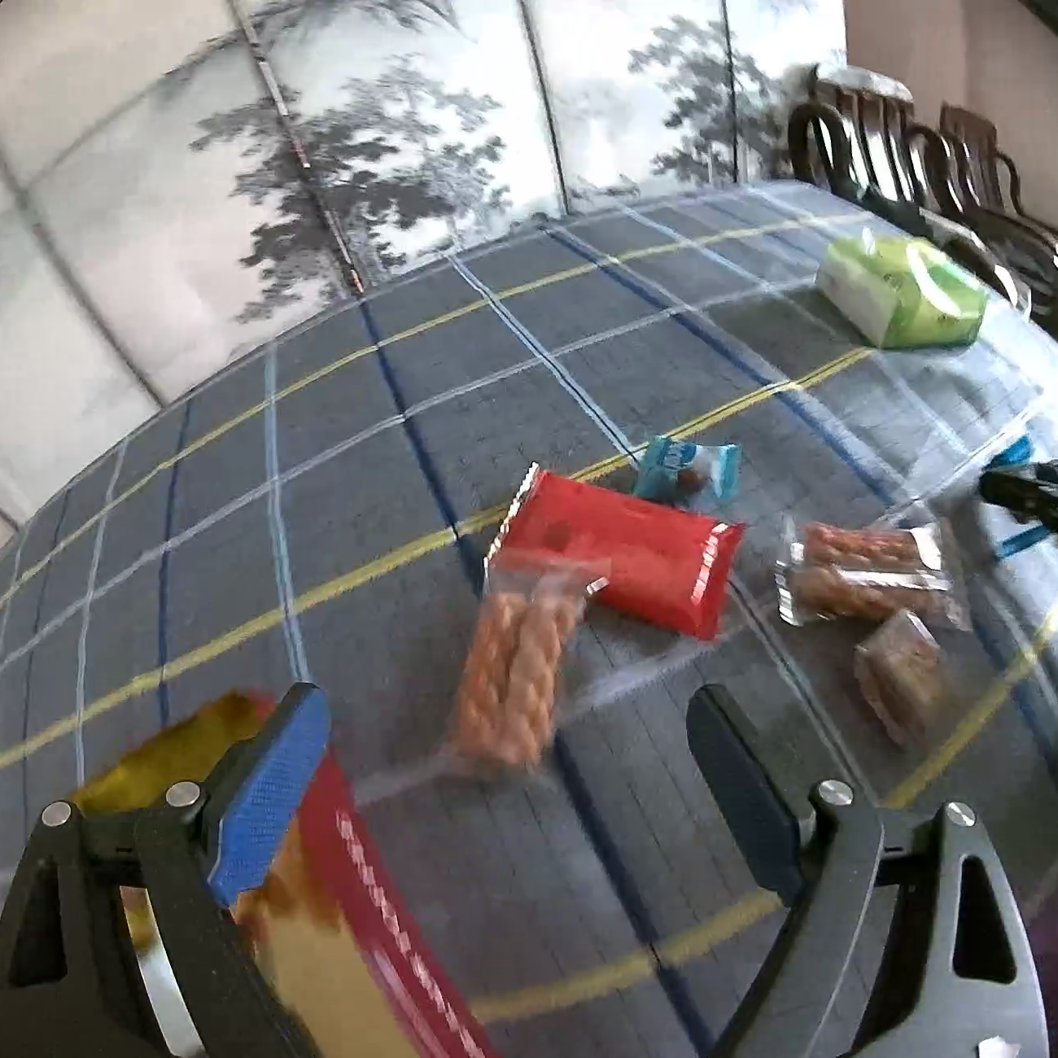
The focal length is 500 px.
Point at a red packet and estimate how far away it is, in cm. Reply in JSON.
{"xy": [671, 560], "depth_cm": 21.1}
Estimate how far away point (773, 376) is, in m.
0.276
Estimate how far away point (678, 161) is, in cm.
86.9
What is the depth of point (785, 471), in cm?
23.7
